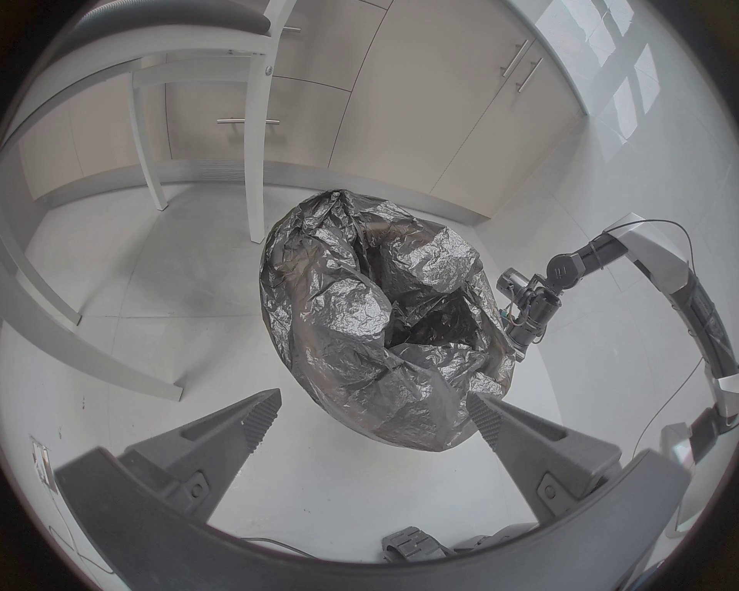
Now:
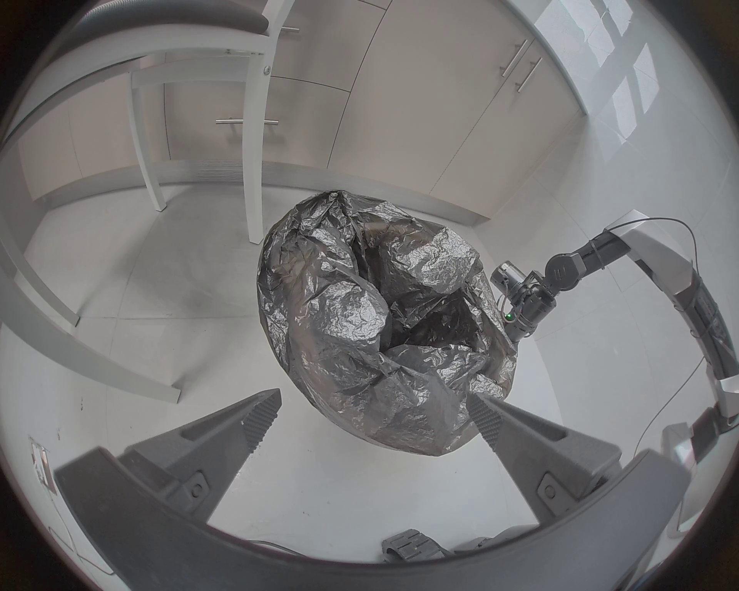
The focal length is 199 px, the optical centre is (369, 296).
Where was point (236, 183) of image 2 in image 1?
[237, 182]
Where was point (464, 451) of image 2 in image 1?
[464, 447]
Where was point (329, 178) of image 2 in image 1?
[330, 177]
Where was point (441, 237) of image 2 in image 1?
[441, 237]
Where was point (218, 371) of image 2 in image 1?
[220, 369]
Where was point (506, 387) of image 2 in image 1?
[505, 385]
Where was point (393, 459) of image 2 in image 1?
[393, 457]
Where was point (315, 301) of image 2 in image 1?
[320, 298]
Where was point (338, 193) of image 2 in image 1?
[341, 192]
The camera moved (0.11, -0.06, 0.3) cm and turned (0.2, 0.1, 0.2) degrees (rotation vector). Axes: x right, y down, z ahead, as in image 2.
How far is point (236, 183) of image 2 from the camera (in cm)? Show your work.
Match in image 1: (237, 182)
Lens distortion: too large to triangulate
Depth by eye ≈ 51.5 cm
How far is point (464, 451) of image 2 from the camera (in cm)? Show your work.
Match in image 1: (464, 447)
Lens distortion: too large to triangulate
Depth by eye ≈ 37.0 cm
